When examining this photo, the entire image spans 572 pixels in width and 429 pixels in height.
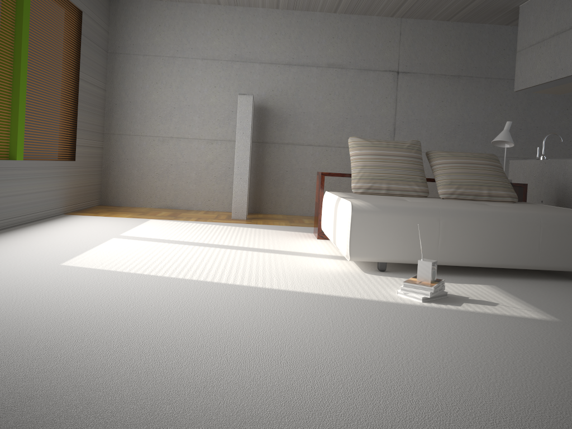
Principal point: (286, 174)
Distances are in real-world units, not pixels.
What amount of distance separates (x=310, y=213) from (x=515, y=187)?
3.09m

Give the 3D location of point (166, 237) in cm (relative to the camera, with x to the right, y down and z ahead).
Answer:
(-117, 61, 483)

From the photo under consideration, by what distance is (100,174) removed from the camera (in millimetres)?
7443

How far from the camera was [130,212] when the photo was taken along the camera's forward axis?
22.2 ft

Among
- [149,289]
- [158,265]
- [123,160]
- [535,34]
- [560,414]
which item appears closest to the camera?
[560,414]

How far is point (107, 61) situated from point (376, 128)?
13.8ft

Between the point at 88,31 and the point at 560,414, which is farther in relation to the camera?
the point at 88,31

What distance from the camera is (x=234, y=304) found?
2.67 m

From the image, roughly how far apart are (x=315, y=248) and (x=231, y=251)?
33.1 inches

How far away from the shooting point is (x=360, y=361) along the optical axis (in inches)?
78.2

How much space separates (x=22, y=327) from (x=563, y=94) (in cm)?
702

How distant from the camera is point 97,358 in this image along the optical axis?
1.87 m

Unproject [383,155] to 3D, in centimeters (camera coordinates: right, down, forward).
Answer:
(100, -21, 509)

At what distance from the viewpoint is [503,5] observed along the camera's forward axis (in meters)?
6.82

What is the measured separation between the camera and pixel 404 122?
7685 mm

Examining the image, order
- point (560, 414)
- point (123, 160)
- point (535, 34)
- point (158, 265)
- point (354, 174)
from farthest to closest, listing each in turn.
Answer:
1. point (123, 160)
2. point (535, 34)
3. point (354, 174)
4. point (158, 265)
5. point (560, 414)

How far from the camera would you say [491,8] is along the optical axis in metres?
6.96

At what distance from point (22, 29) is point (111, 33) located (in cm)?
269

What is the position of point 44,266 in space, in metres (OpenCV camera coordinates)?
(-1.62, 0.61, 3.32)

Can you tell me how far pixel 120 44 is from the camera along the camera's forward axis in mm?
7462

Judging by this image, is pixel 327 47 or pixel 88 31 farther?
pixel 327 47

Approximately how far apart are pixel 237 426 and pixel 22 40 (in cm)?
469

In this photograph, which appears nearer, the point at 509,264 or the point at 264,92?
the point at 509,264
